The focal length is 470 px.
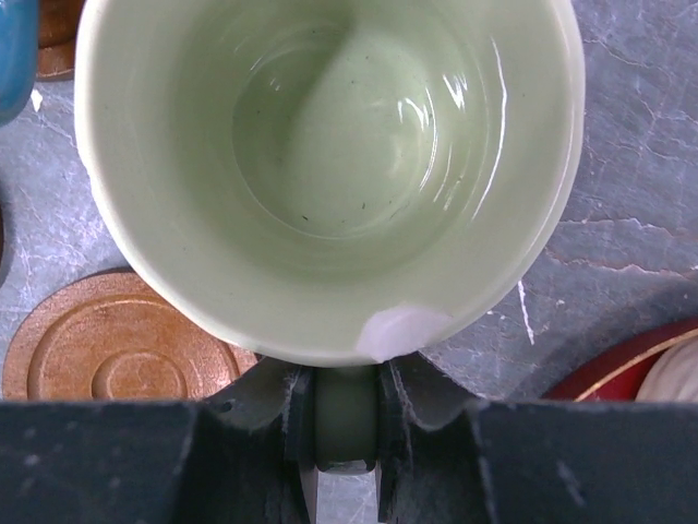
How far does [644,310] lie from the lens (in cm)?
22.7

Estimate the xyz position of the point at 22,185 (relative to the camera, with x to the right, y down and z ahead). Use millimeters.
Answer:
(-136, -32, 195)

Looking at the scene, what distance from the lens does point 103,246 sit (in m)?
0.20

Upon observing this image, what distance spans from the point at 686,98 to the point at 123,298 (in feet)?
0.85

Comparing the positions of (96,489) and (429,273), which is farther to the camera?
(429,273)

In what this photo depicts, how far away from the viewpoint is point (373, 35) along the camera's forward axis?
0.14 metres

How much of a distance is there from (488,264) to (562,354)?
0.518 ft

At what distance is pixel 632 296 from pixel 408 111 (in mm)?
156

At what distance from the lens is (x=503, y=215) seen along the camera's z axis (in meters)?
0.10

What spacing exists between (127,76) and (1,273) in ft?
0.53

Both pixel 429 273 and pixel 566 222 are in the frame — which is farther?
pixel 566 222

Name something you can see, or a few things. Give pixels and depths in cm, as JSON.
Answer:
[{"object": "blue mug", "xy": [12, 55], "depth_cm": 14.4}, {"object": "pale green mug", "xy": [328, 164], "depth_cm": 14.9}, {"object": "ringed coaster", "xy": [116, 344], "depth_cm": 20.2}]

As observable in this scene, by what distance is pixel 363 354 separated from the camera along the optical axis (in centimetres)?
9.5

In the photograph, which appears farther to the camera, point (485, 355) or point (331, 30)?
point (485, 355)

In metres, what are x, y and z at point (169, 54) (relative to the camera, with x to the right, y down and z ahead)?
(-0.037, -0.043, 0.097)

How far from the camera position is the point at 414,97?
14.3 centimetres

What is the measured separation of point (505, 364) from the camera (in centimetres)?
22.7

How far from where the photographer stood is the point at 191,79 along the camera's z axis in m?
0.11
